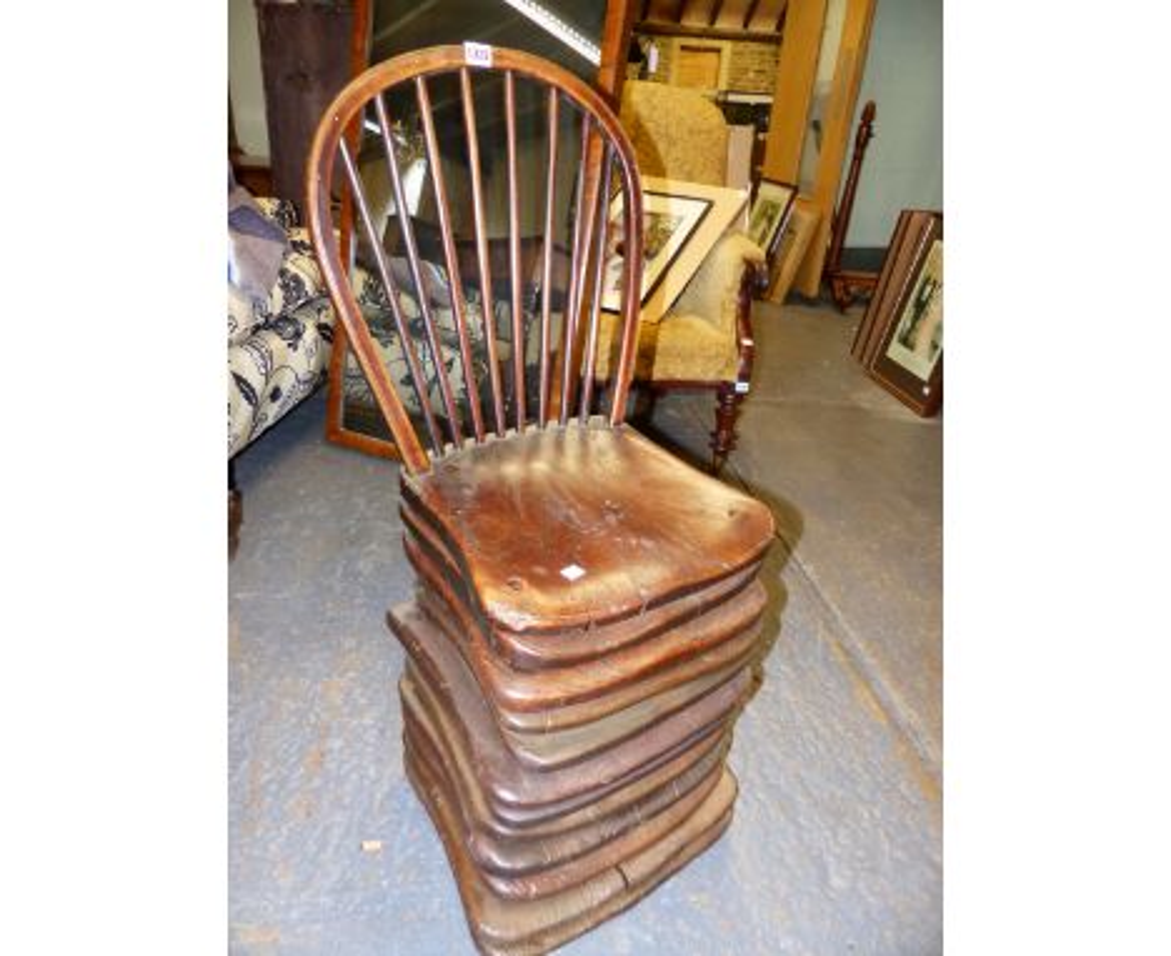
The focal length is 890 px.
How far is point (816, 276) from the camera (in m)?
3.925
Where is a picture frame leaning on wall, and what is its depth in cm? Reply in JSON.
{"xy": [912, 319], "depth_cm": 287.0}
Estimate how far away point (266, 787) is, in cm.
122.0
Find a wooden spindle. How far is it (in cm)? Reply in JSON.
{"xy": [481, 251], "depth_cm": 104.5}
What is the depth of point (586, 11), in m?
1.698
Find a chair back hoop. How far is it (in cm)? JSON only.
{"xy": [481, 291], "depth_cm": 106.8}
